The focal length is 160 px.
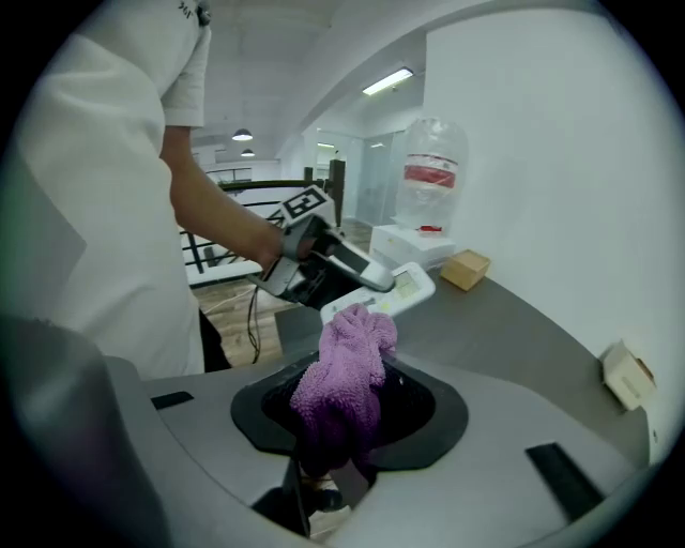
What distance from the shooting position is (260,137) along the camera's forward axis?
122.88 inches

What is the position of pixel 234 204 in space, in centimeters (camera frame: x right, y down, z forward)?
(-16.9, -9.7, 19.7)

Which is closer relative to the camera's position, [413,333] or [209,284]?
[413,333]

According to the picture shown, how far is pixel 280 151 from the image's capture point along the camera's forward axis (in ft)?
12.168

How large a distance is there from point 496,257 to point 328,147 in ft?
13.720

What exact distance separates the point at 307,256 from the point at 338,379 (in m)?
0.158

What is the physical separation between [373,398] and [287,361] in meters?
0.222

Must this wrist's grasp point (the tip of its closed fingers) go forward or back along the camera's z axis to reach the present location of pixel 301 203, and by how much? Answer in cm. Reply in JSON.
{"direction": "forward", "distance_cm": 9.5}

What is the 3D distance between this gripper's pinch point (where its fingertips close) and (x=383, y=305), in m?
0.077

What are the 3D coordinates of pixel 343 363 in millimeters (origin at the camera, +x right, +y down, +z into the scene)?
(-4, 50, 80)

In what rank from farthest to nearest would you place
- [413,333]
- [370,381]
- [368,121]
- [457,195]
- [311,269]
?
[368,121] → [457,195] → [413,333] → [311,269] → [370,381]

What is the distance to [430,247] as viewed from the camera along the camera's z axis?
562 millimetres

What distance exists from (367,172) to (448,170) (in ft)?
12.115

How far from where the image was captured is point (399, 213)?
63.3 centimetres

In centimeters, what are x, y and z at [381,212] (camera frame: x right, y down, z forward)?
(70.4, -131.9, 348.0)

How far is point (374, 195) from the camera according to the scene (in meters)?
3.559

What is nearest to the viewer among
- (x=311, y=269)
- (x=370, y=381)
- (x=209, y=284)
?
(x=370, y=381)

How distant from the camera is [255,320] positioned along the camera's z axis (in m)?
1.103

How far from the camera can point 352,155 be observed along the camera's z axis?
11.605 feet

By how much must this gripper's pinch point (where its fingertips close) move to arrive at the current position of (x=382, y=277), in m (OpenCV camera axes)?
(0.042, -0.046, 0.064)

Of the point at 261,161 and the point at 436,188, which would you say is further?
the point at 261,161

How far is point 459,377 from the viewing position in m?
0.230

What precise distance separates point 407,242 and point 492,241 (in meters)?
0.376

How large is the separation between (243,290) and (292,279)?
4.966 feet

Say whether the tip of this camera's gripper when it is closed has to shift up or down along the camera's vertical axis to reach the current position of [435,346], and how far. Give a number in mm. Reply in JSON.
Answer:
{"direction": "down", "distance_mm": 103}

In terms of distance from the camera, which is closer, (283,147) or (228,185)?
(228,185)

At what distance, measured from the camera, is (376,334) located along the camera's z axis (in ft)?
0.337
